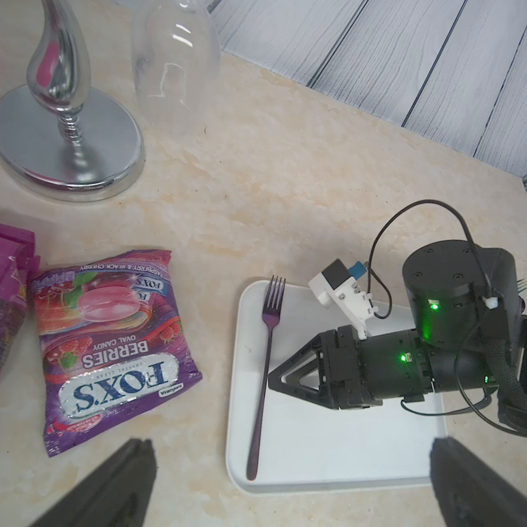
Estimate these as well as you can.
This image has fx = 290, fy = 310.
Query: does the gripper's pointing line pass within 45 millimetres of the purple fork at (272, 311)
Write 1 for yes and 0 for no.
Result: 0
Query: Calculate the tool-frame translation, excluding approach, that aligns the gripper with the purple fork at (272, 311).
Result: 10 millimetres to the left / 110 millimetres down
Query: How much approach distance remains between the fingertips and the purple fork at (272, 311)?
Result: 241 millimetres
